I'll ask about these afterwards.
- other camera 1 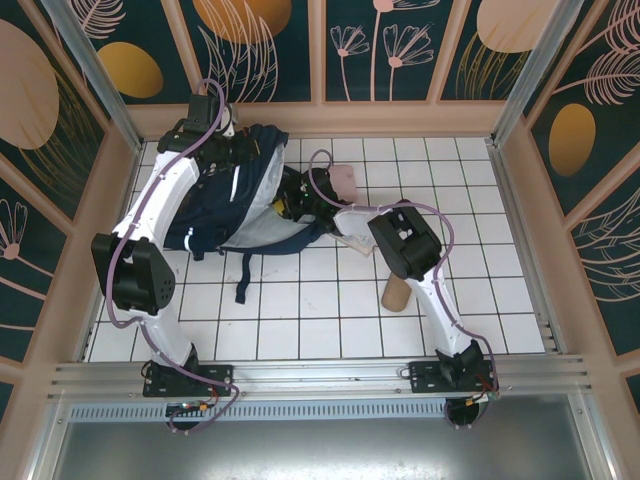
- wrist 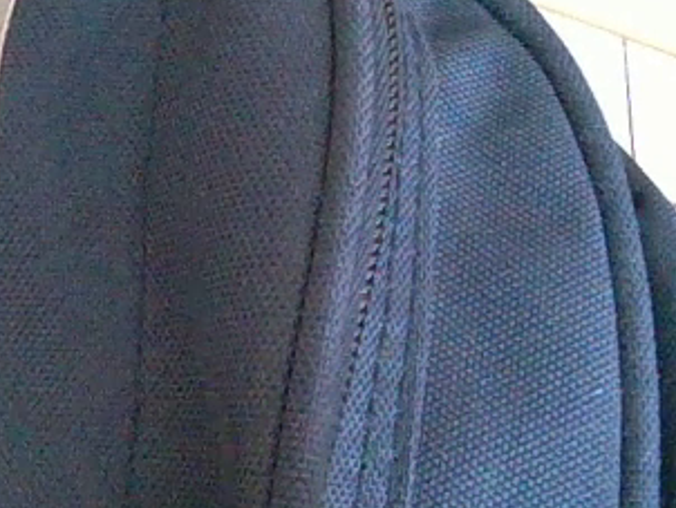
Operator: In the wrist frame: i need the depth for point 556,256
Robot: 4.6 in.
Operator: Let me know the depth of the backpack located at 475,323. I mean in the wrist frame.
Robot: 4.3 in.
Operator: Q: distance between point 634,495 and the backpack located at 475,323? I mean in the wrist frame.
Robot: 1.2 in.
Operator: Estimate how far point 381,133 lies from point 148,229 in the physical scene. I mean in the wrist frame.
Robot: 1.2 in.
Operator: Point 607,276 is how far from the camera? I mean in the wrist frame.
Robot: 4.7 in.
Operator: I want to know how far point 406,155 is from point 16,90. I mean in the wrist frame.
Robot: 2.1 in.
